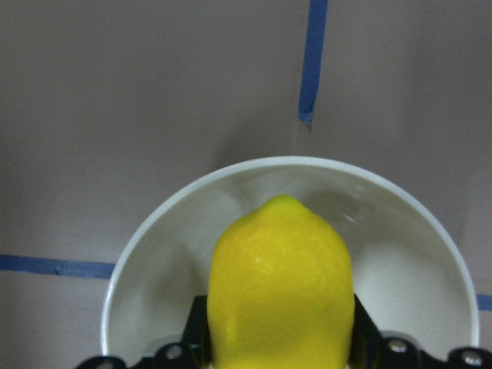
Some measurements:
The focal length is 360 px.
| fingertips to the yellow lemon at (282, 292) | 42 millimeters |
